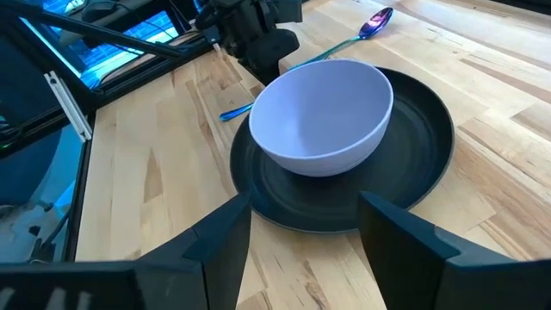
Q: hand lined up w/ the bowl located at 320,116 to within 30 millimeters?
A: No
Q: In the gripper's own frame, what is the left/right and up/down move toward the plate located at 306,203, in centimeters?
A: Right 1.7 centimeters and down 10.3 centimeters
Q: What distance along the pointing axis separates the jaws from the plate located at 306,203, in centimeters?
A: 17.8 centimeters
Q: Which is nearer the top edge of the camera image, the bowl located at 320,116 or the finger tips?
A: The bowl located at 320,116
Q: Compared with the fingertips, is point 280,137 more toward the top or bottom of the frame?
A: Top
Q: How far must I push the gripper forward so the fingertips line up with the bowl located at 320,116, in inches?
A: 10.4 inches
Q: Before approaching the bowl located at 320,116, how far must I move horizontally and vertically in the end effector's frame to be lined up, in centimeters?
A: Right 4.0 centimeters and down 2.4 centimeters
